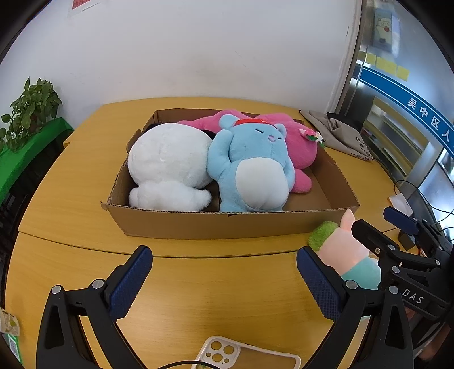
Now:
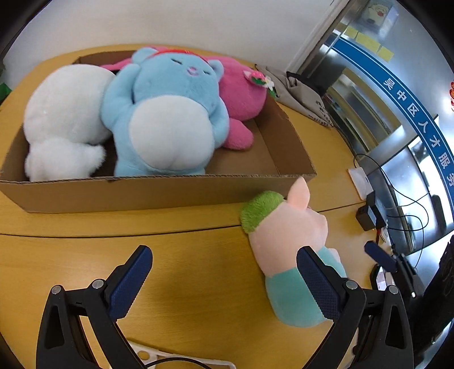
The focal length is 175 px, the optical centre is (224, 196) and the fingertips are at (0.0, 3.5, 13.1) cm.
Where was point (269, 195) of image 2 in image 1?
[328, 223]
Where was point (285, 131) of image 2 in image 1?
[334, 174]
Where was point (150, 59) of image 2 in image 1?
[236, 126]
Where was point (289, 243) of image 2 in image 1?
[344, 258]
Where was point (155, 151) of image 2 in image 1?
[254, 197]
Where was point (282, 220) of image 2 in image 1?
[338, 241]
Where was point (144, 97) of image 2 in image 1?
[242, 157]
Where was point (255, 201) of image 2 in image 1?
[319, 229]
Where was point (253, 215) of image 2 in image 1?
[318, 238]
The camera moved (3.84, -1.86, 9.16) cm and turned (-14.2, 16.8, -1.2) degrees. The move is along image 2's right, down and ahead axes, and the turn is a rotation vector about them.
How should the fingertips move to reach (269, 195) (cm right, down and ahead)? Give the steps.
In image 1: (328, 223)
Lens distortion: too large to triangulate
Estimated depth ≈ 21.3 cm
Right of the camera = (x - centre x) × depth / focal length = (269 - 224) × 21.3 / 175 = 5.5 cm
Down from the camera = (y - centre y) × depth / focal length = (195 - 196) × 21.3 / 175 = -0.1 cm
Offset = (right, down, depth) - fingertips = (5.5, -0.1, 21.3) - (0.0, 3.5, 13.1) = (5.5, -3.6, 8.2) cm
If I closed now, would that point be between the fingertips? no
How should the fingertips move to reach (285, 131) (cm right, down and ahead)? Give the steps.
In image 1: (334, 174)
Lens distortion: too large to triangulate
Estimated depth ≈ 29.8 cm
Right of the camera ≈ 11.5 cm
Down from the camera ≈ -12.1 cm
Offset = (right, down, depth) - fingertips = (11.5, -12.1, 29.8) - (0.0, 3.5, 13.1) = (11.5, -15.6, 16.7) cm
If I closed now, would that point be between the fingertips? no
